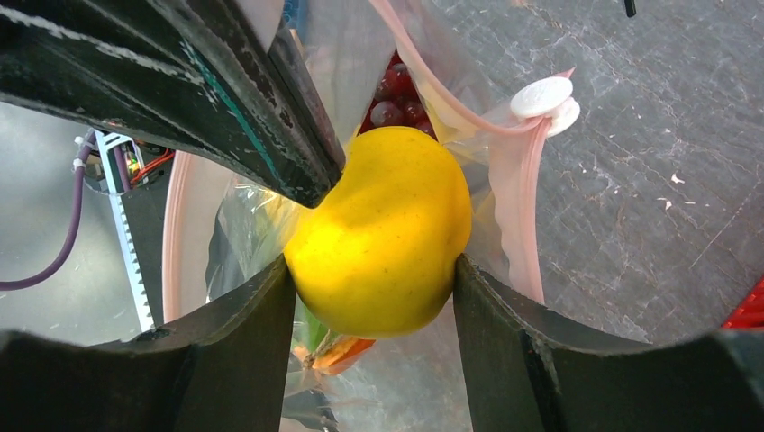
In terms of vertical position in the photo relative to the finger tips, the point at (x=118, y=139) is further up.
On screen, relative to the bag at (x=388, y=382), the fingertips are higher.
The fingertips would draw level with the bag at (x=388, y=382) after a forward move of 1.4 cm.
